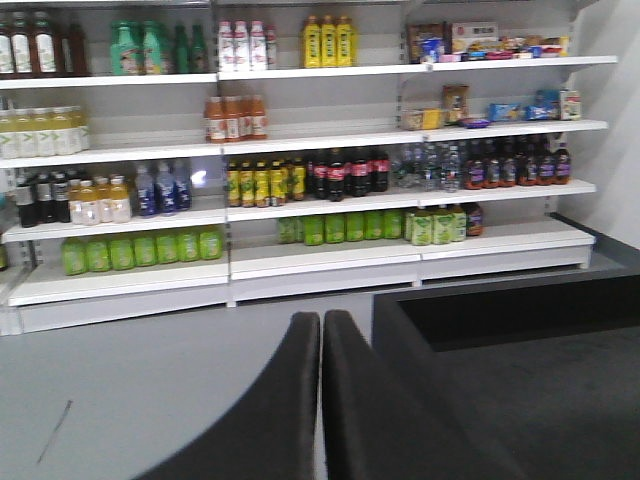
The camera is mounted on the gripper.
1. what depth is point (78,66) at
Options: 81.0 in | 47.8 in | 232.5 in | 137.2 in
81.0 in
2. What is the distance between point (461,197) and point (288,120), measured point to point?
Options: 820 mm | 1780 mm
820 mm
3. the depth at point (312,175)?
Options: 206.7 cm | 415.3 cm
206.7 cm
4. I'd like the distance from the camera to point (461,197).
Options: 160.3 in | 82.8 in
82.8 in
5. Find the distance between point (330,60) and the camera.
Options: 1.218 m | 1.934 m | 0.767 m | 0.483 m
1.934 m
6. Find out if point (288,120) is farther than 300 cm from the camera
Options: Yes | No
No
